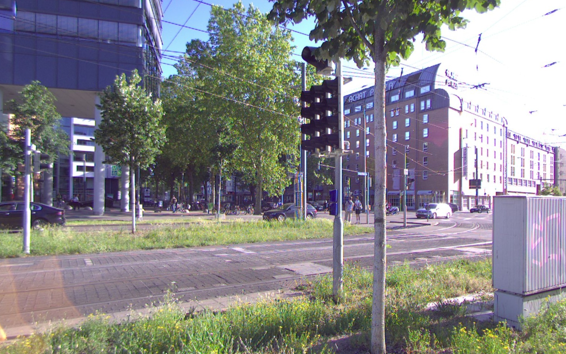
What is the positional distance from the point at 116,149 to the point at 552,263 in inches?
588

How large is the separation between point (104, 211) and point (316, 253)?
26786mm

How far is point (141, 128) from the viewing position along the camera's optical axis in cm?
1515

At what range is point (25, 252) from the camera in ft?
32.9

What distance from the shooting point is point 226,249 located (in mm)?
11332

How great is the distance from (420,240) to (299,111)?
32.1 ft

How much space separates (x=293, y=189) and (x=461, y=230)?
950 cm

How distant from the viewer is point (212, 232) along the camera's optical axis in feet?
49.3

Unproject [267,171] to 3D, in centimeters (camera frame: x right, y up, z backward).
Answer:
(-171, 60, -3943)

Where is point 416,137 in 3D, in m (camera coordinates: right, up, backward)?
(27.67, 7.91, -73.86)

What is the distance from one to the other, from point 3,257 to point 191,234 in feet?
19.3

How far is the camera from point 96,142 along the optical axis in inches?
576

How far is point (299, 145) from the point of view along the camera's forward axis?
6142 mm

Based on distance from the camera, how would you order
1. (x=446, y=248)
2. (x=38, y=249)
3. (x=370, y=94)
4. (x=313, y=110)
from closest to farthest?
(x=370, y=94) → (x=313, y=110) → (x=38, y=249) → (x=446, y=248)

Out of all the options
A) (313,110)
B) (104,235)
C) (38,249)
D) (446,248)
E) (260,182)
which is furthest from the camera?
(260,182)

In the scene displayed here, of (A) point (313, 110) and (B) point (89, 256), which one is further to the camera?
(B) point (89, 256)

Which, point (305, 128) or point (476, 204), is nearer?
point (305, 128)

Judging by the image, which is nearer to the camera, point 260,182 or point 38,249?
point 38,249

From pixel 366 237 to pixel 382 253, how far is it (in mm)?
4250

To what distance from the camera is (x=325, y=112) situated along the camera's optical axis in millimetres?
5671

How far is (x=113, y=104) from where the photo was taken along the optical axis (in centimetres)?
1417

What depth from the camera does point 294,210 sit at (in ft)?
71.4

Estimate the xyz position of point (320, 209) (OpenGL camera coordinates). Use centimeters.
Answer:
(542, -444, -5124)
